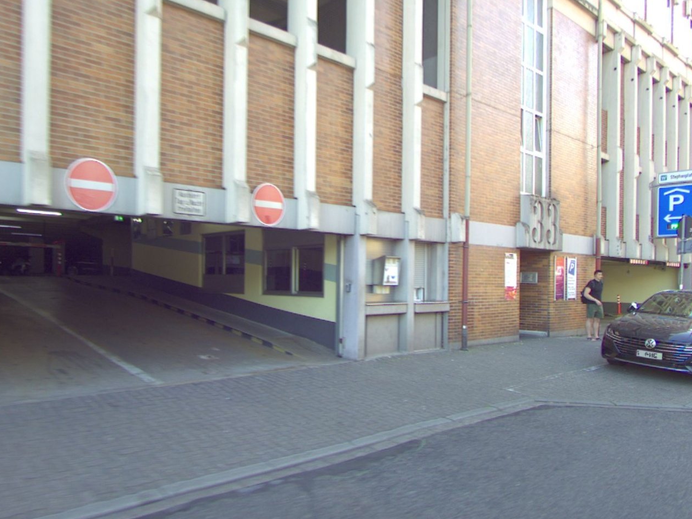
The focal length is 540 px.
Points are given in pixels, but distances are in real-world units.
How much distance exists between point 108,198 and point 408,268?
5695 mm

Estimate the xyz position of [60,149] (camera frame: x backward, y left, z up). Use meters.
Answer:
(-5.92, 3.27, 1.22)

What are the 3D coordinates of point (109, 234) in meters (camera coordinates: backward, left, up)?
(-23.04, 10.47, 1.09)

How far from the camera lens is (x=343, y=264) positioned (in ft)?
31.1

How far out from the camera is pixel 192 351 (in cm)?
868

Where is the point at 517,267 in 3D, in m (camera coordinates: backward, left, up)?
(-12.85, -3.82, -0.18)

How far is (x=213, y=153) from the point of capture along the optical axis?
7.40m

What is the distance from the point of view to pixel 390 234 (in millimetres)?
9901

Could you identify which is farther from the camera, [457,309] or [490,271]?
[490,271]

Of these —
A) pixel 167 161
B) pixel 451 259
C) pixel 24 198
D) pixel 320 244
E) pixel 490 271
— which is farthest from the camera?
pixel 490 271

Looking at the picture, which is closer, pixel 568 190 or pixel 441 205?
pixel 441 205

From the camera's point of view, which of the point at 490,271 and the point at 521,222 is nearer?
the point at 490,271

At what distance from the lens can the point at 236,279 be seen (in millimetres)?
12271

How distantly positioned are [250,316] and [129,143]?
5.79 m

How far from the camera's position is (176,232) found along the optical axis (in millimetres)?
14246

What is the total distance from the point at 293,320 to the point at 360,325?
1963mm

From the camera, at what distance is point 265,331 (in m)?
10.5

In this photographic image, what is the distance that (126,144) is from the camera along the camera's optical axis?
6495 mm

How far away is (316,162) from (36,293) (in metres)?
8.37

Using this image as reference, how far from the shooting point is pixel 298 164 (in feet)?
27.6

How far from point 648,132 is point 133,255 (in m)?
16.8

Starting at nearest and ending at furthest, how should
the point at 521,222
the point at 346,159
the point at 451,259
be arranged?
the point at 346,159 → the point at 451,259 → the point at 521,222

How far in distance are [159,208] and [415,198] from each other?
516cm
